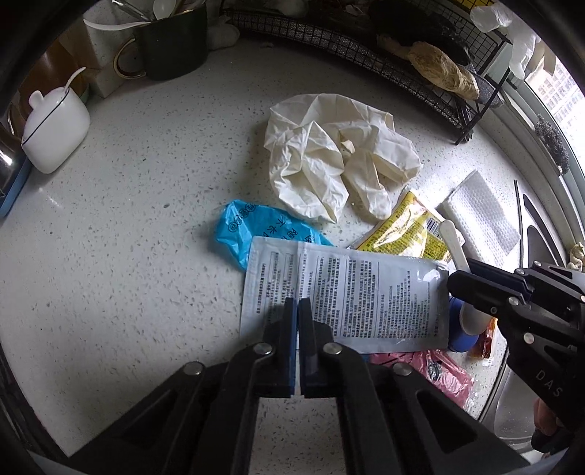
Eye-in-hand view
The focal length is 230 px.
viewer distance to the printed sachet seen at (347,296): 116 mm
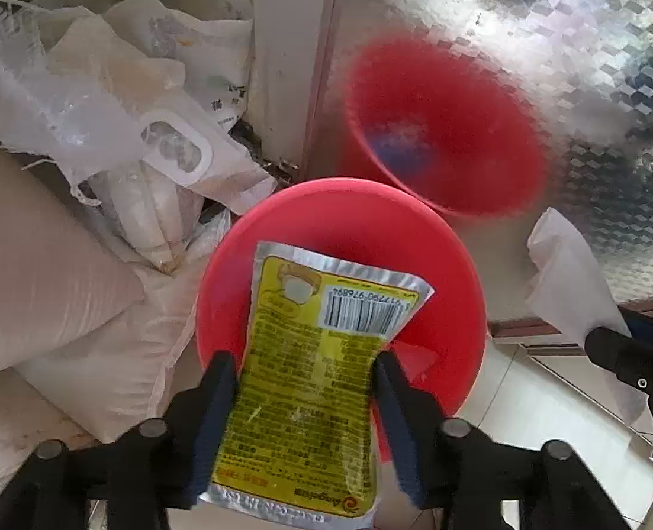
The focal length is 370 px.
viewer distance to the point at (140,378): 305 mm
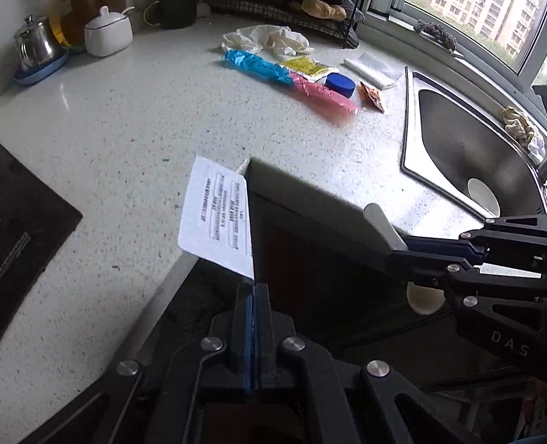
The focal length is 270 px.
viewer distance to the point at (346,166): 266 mm
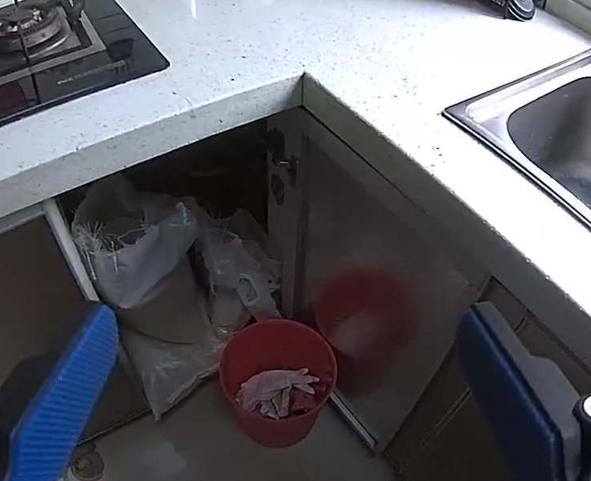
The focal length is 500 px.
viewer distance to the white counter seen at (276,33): 622 mm
